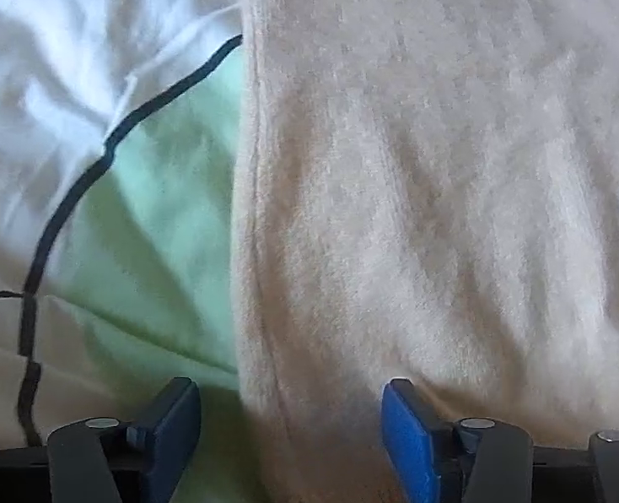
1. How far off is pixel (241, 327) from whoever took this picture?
roughly 0.161 meters
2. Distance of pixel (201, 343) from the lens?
roughly 0.161 meters
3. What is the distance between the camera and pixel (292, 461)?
roughly 0.151 meters
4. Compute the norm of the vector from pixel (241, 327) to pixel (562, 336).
roughly 0.090 meters
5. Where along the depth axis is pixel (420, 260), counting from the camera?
roughly 0.170 meters
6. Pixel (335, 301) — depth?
roughly 0.164 meters
